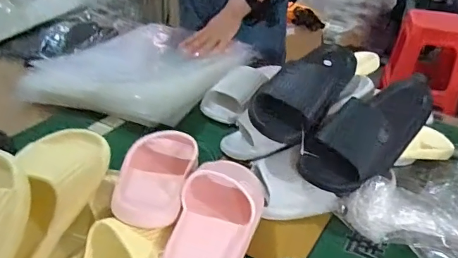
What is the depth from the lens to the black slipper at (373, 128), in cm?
64.0
